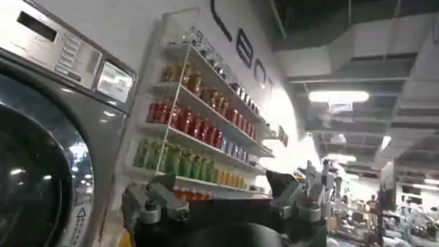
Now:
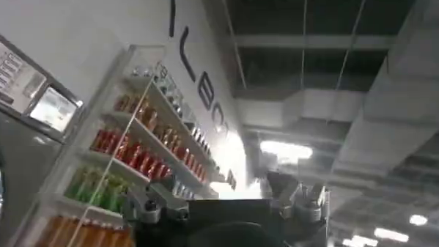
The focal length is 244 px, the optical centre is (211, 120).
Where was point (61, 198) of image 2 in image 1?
[132, 168]
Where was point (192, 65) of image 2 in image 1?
[225, 23]
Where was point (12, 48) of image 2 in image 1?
[69, 28]
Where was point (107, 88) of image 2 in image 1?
[150, 61]
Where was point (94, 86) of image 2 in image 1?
[138, 62]
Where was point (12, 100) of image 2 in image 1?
[79, 78]
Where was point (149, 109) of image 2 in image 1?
[192, 75]
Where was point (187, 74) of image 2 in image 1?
[223, 33]
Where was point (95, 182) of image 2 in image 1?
[157, 151]
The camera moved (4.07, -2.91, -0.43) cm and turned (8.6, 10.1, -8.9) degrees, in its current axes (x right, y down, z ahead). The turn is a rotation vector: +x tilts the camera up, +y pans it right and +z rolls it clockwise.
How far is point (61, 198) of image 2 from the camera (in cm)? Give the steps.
Same point in image 1: (132, 168)
Lens distortion: small
Corrected for the turn = (132, 168) rotated by (-8.6, -10.1, 8.9) degrees = (66, 195)
Shift in x = 66 − 61 = 5 px, too small to triangulate
Depth by eye ≈ 155.4 cm
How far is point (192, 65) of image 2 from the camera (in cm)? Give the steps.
Same point in image 1: (225, 23)
Lens distortion: small
Corrected for the turn = (225, 23) rotated by (-8.6, -10.1, 8.9) degrees = (194, 63)
Shift in x = 194 − 192 = 2 px, too small to triangulate
Depth by eye ≈ 338.4 cm
